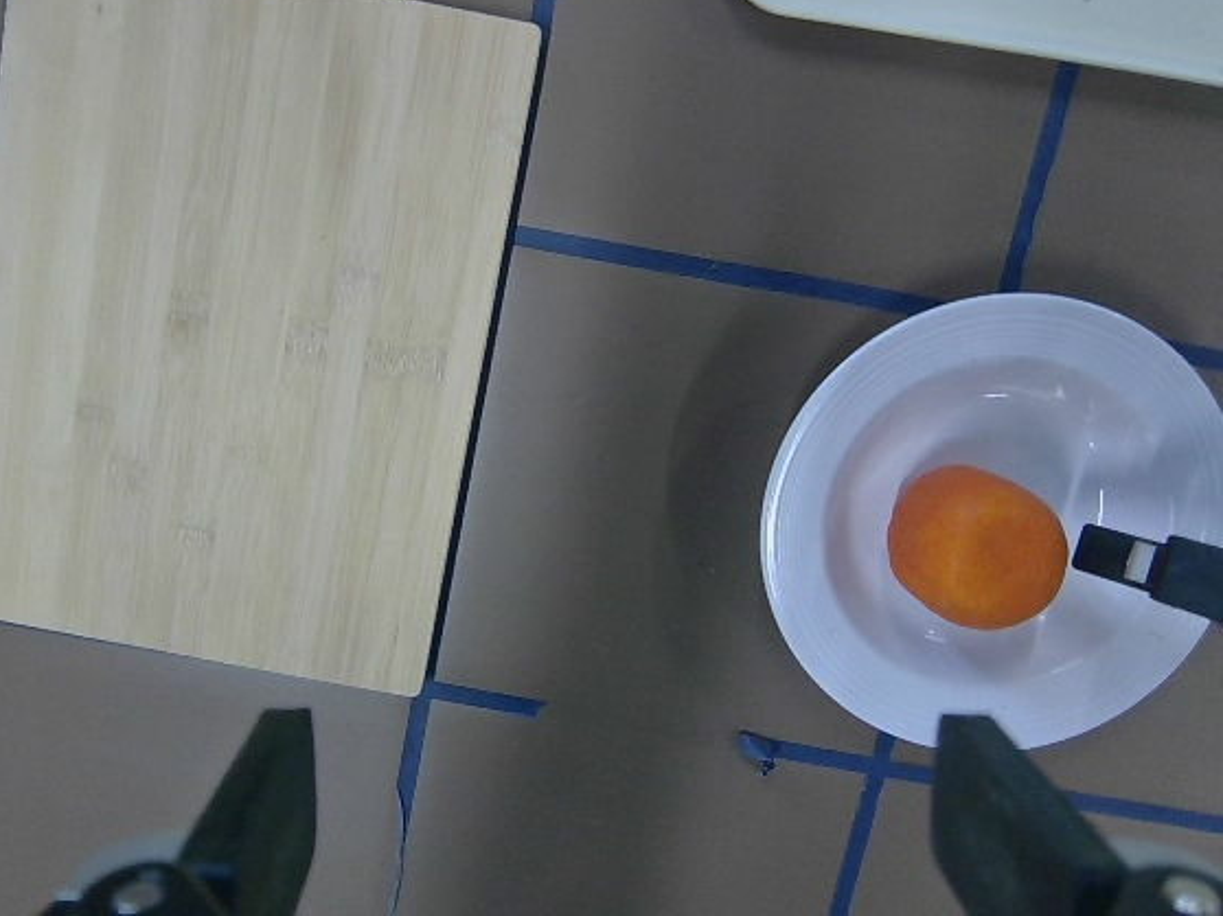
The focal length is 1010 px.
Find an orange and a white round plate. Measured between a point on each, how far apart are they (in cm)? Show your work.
Orange: pixel (976, 544), depth ≈ 44.1 cm
White round plate: pixel (1050, 391), depth ≈ 47.9 cm
Difference in the image plane ≈ 8.4 cm
Depth difference = 47.9 - 44.1 = 3.8 cm
Straight-line distance = √(difference in the image plane² + depth difference²) = √(8.4² + 3.8²) = 9.2 cm
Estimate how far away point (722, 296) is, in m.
0.490
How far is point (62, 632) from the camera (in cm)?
52.1
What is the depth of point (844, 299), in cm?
48.9
